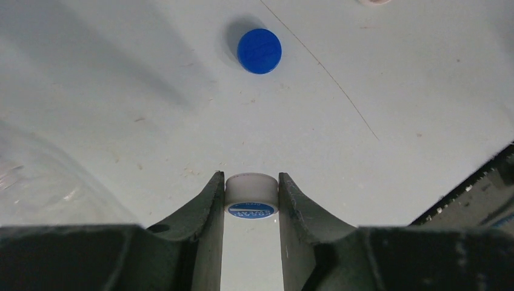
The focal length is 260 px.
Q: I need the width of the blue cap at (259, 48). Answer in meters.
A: Close to 0.030 meters.
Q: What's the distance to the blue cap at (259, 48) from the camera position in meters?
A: Approximately 0.176 meters.
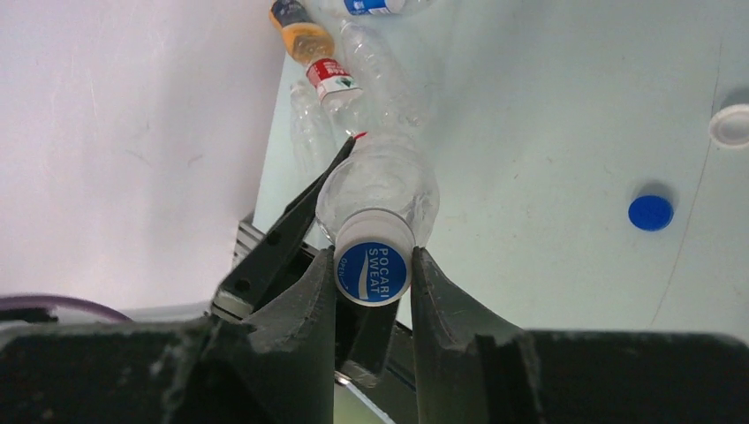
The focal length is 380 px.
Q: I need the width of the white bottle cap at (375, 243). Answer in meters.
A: Close to 0.026 meters.
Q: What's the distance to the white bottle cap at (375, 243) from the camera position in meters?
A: Approximately 0.128 meters.
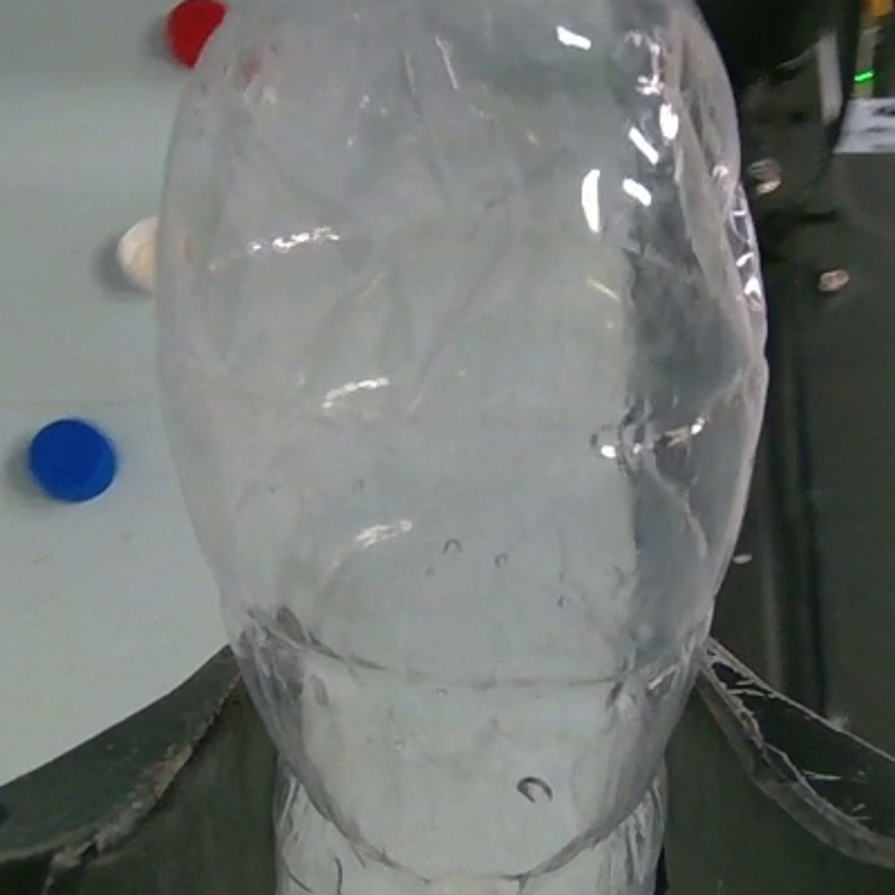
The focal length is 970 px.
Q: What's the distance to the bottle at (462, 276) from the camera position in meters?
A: Approximately 0.087 meters.
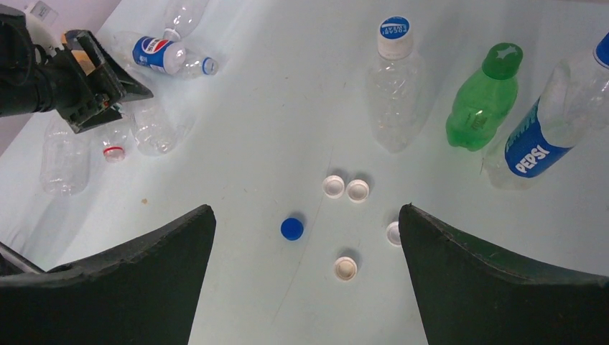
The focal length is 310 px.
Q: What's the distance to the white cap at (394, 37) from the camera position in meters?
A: Approximately 0.263 meters.
